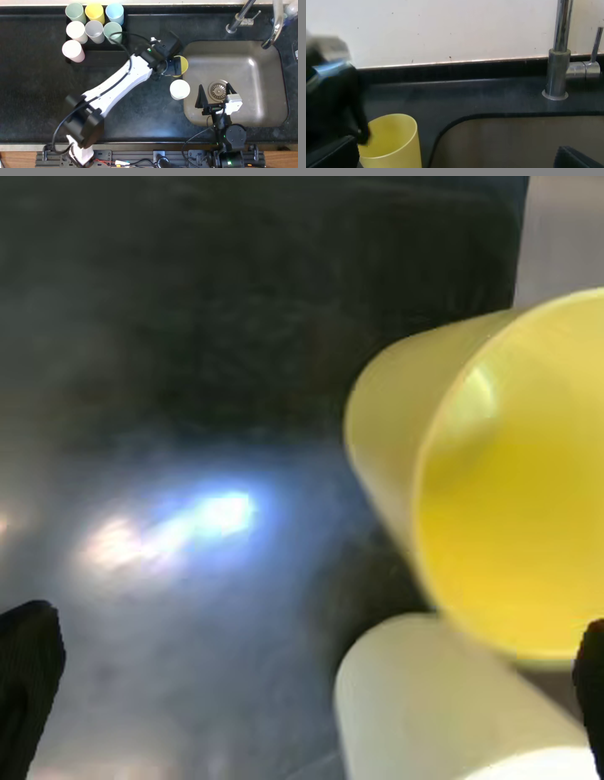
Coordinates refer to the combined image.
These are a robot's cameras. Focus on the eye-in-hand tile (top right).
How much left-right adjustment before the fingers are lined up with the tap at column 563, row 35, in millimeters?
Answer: I need to move sideways to line up with the tap at column 563, row 35, and the move is 181 millimeters to the right.
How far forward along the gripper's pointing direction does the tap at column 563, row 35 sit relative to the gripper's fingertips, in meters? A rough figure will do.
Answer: For the fingertips to be even with the tap at column 563, row 35, the arm must advance 0.28 meters.
